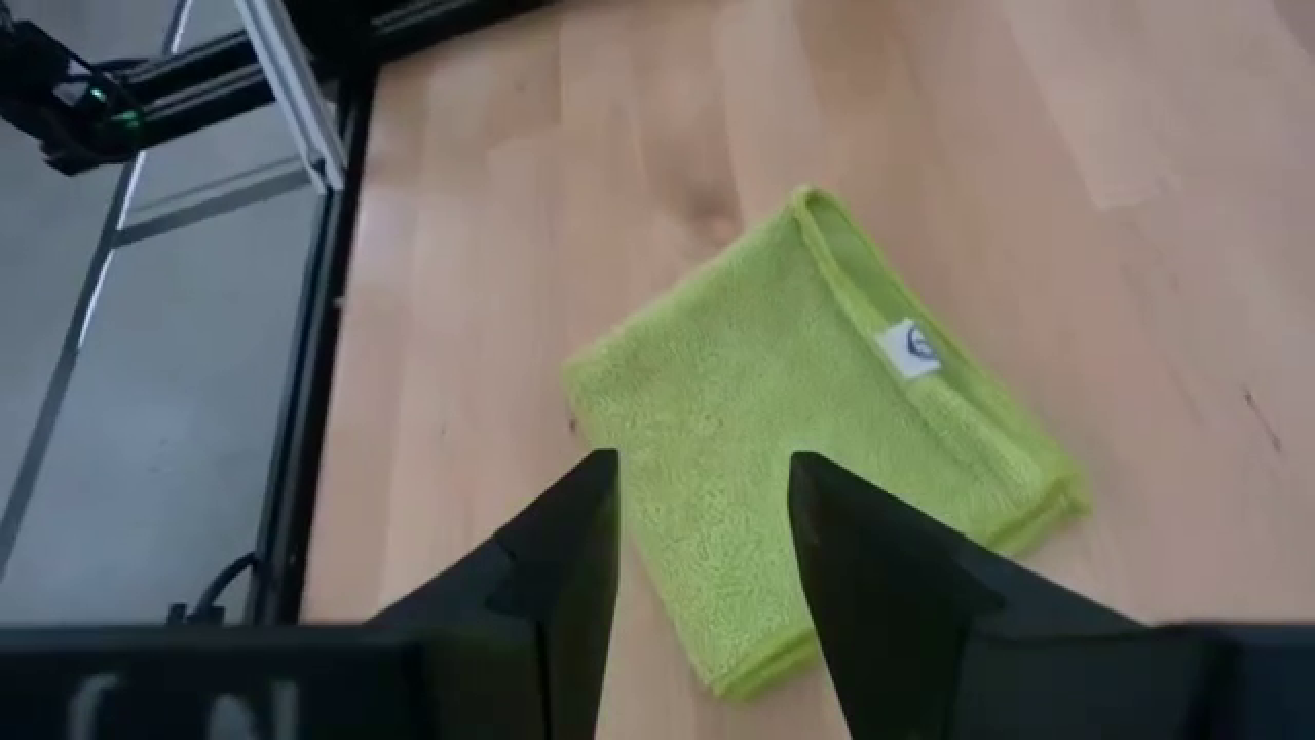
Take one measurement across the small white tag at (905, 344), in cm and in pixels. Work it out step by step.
Physical size ≈ 2.2 cm
Edges: (892, 327), (925, 372)
Apparent size = √((925 - 892)² + (372 - 327)²) = 56 px
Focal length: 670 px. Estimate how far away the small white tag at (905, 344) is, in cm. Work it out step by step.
Depth = focal length × physical size / apparent size = 670 × 2.2 / 56 = 26.3 cm
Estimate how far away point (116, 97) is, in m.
0.498
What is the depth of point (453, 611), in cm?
5.8
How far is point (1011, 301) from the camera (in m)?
0.277
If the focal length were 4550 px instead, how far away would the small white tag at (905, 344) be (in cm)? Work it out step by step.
Depth = focal length × physical size / apparent size = 4550 × 2.2 / 56 = 178.8 cm
